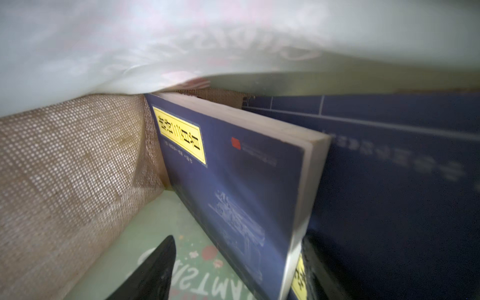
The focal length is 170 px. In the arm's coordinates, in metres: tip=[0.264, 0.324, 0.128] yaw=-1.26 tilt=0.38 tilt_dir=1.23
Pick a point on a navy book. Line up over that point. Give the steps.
Navy book: at (244, 161)
Spot straight below the gripper: (247, 224)
Gap right in the image ≈ 0.000 m
Gap up in the image ≈ 0.042 m
Image right, in the arm's axes = (cos(yaw), sin(yaw)) = (cos(-1.26), sin(-1.26)) = (0.306, -0.952)
Image up, in the arm's axes = (-sin(yaw), cos(yaw)) = (0.952, 0.306)
Move = gap right · image right + gap up · image up = 0.000 · (0.306, -0.952) + 0.042 · (0.952, 0.306) = (0.040, 0.013) m
Goal = tip + move = (0.264, 0.324) + (0.040, 0.013) = (0.304, 0.337) m
Length of the move = √(0.040² + 0.013²) = 0.042 m
Lined up before the move (within 0.02 m)? 0.042 ≥ 0.02, so no
